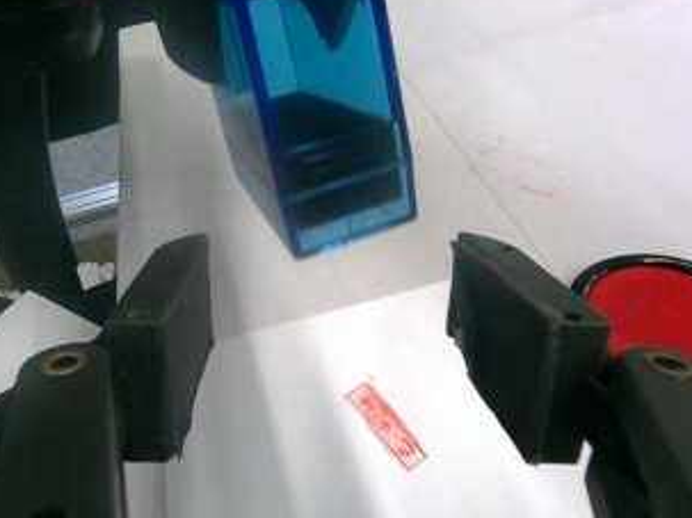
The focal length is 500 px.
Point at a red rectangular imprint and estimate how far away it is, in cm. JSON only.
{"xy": [387, 423], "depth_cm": 18.7}
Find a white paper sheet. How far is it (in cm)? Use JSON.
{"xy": [284, 427], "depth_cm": 19.2}
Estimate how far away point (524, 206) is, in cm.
24.6
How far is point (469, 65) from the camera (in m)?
0.334
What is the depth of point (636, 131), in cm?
27.0
